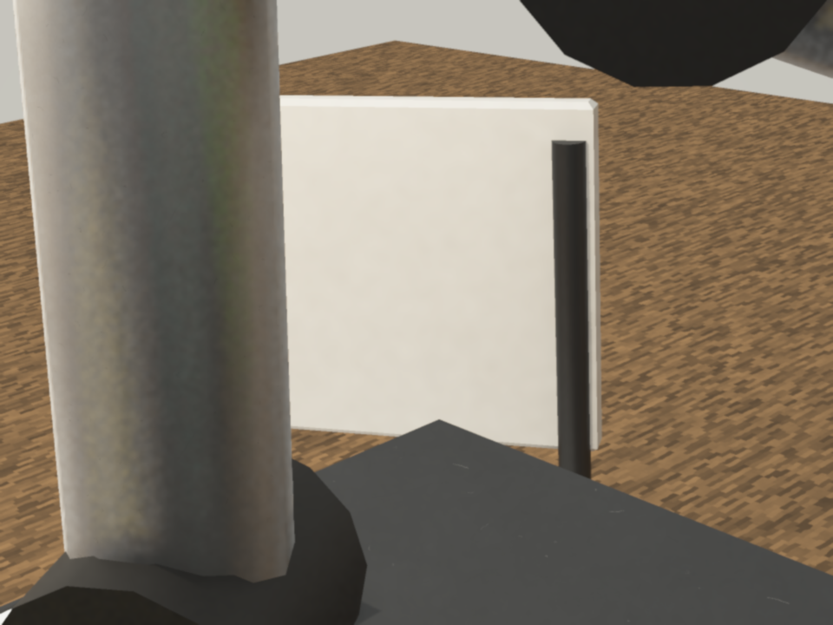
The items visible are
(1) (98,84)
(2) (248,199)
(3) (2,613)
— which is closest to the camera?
(1) (98,84)

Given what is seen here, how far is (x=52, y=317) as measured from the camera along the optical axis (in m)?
0.407

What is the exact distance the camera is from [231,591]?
42.1 centimetres

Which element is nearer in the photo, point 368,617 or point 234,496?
point 234,496

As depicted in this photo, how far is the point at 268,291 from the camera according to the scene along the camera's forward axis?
1.348ft

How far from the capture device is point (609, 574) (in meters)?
0.799

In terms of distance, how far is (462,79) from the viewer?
5508mm

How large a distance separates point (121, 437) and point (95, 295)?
0.040 metres

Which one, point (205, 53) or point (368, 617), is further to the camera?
point (368, 617)

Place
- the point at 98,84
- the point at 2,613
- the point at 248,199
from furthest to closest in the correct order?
the point at 2,613 > the point at 248,199 > the point at 98,84

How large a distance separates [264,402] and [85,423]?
0.048 m

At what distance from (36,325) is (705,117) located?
2.358 meters

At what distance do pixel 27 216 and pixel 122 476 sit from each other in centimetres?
382.6

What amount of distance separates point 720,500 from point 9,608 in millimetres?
1743

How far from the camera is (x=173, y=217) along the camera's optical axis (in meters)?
0.384

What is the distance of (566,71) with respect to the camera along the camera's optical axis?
5.543 metres

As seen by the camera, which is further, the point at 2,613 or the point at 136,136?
the point at 2,613

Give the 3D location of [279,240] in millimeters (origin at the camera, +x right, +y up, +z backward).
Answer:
(-37, 20, -417)

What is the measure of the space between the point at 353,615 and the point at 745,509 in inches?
75.81

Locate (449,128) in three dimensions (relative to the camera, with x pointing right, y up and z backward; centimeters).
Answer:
(2.7, 14.9, -123.2)

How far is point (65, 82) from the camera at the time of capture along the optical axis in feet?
1.228

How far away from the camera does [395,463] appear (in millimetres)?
936

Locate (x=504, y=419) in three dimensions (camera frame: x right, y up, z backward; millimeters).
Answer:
(76, -92, -1310)
